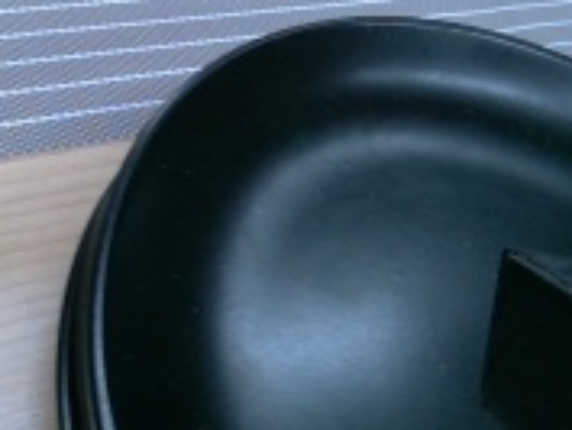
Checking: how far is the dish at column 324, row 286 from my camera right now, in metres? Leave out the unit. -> 0.189
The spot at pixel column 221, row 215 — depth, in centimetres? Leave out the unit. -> 18.0
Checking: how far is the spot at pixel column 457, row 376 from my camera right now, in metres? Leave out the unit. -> 0.190
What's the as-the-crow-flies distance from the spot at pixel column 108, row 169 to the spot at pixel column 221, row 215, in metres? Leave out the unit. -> 0.051
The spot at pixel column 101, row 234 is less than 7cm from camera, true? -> No.
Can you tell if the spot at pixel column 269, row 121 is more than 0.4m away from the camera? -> No.
